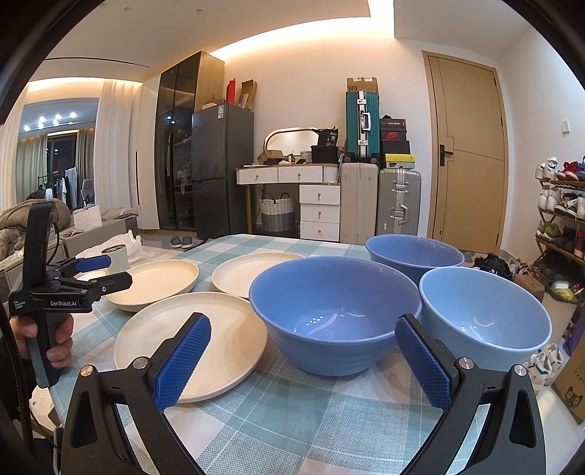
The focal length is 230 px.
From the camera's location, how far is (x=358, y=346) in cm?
15.5

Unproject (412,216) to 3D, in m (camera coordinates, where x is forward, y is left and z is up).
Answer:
(1.818, -0.974, 0.327)

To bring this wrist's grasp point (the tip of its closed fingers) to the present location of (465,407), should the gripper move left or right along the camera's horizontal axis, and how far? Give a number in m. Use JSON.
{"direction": "right", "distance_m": 0.047}

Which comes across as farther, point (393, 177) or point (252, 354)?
point (393, 177)

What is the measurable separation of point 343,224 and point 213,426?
2.035 meters

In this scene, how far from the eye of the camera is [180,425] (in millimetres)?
147

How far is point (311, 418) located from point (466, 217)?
282.6 centimetres

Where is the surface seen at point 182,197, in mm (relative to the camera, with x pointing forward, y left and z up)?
(2706, 1652, 771)

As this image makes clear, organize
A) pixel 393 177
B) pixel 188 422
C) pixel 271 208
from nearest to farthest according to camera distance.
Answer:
pixel 188 422 → pixel 393 177 → pixel 271 208

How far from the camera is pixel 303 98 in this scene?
224.1 centimetres

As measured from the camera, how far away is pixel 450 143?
1.982 metres

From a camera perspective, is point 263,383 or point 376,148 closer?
point 263,383

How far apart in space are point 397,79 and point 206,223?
2.893 metres

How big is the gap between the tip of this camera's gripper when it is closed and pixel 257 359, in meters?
0.126

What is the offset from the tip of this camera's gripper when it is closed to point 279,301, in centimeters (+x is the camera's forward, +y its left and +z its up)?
(14.9, 3.1, -2.4)

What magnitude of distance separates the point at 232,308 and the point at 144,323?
14.9 centimetres

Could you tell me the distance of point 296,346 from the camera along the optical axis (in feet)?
0.577

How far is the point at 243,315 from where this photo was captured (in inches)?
12.52

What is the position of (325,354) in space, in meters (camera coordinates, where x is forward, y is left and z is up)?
(0.169, -0.019, -0.082)

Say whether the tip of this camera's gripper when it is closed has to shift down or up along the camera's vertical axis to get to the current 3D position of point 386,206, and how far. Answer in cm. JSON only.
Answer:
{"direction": "up", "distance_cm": 45.2}

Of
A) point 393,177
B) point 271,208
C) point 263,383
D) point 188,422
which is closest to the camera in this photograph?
point 188,422

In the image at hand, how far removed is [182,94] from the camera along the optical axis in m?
2.239

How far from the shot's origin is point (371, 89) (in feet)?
6.049

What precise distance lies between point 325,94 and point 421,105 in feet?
3.709

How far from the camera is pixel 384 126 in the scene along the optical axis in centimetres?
181.6

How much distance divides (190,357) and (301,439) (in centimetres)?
15.0

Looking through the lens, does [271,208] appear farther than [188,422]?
Yes
